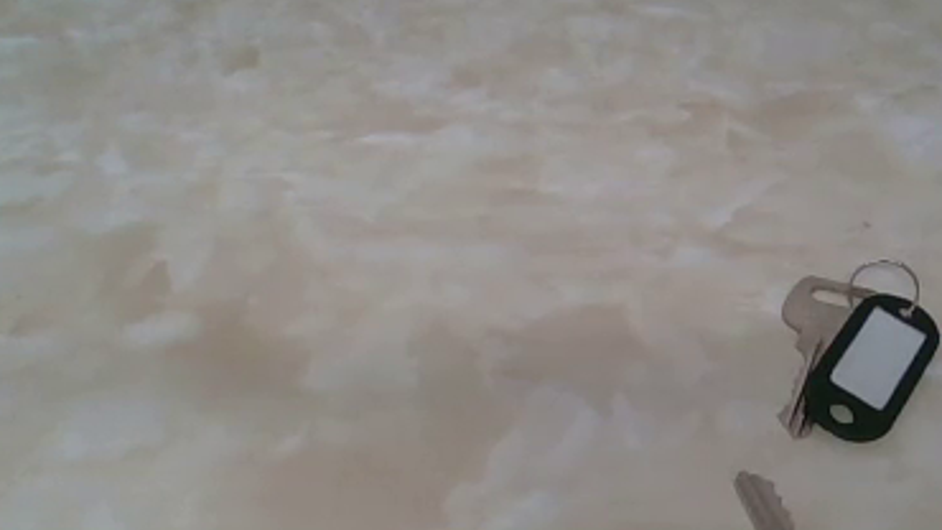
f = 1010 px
Do you think the black tag is narrow enough for the gripper fingers if they open to 4 cm? True or false? True
Would the black tag need to be nudged right or left to be horizontally centred in the image? Left
